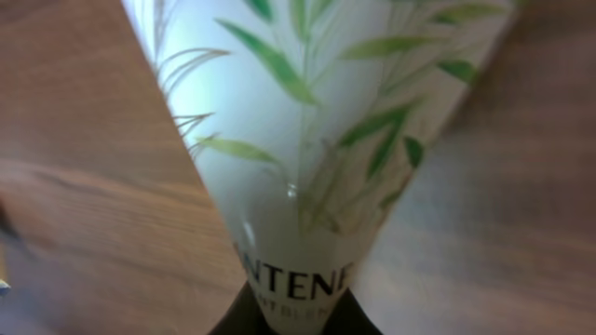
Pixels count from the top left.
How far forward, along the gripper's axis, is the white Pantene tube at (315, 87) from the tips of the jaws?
~0.7 cm
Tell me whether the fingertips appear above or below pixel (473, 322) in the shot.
above
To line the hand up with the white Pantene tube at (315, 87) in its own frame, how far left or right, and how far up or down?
right: 0.5 cm, up: 5.7 cm
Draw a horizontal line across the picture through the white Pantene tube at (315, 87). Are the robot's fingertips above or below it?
below
